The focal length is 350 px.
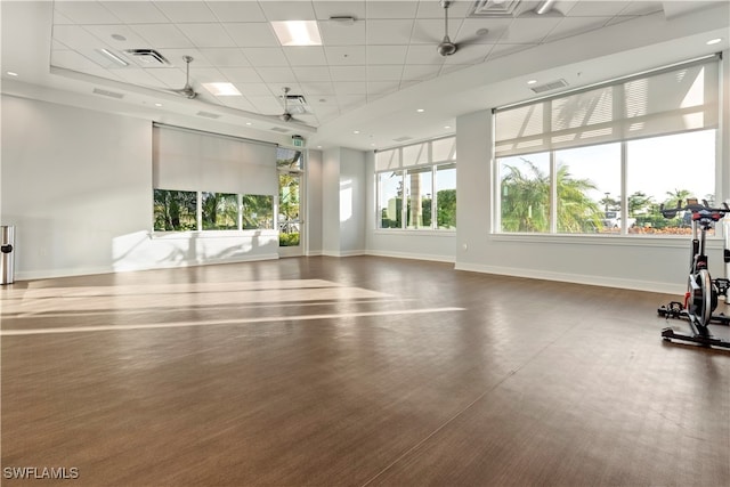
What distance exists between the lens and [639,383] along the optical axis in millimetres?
2297

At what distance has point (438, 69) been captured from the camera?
6.35 m

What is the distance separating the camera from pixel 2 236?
6305mm

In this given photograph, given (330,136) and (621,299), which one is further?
(330,136)

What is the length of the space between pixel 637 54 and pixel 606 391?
17.0 feet

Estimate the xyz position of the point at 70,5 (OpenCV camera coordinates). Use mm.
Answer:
(-3704, -2995, 4391)

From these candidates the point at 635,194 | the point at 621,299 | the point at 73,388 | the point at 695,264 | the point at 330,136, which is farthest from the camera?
the point at 330,136

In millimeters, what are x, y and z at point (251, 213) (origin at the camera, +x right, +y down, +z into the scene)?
(-3374, -882, 10391)

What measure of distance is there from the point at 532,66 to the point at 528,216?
286cm

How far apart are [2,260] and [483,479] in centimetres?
857

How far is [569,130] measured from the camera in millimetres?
6527

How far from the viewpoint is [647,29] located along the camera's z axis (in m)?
4.74

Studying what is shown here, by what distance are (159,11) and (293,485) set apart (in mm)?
5590

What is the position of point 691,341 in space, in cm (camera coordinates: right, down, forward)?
(288, 87, 308)

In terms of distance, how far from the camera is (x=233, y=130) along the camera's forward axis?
9430 mm

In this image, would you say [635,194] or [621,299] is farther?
[635,194]

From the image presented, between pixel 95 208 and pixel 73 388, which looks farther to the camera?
pixel 95 208

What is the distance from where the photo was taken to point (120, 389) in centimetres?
222

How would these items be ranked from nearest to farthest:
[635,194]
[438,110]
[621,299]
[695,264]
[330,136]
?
[695,264] → [621,299] → [635,194] → [438,110] → [330,136]

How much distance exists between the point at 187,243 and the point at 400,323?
737 centimetres

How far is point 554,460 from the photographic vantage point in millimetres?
1535

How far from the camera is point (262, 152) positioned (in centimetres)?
1045

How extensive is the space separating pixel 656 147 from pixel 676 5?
82.9 inches
